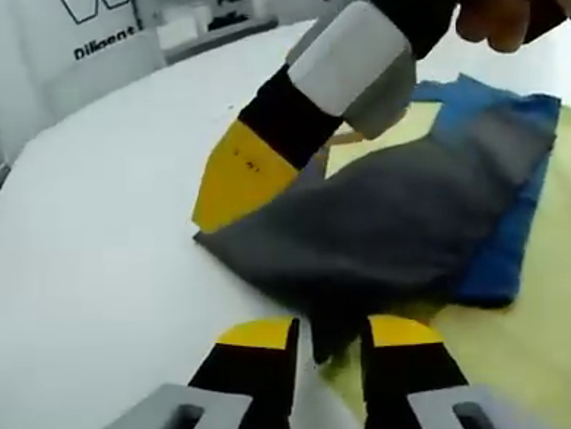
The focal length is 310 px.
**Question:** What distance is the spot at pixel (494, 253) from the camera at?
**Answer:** 14.6 cm, roughly.

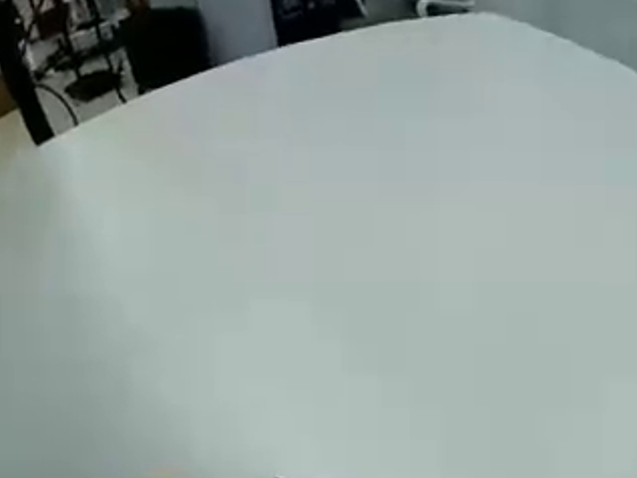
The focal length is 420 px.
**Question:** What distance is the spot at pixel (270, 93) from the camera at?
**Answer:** 35.6 cm, roughly.

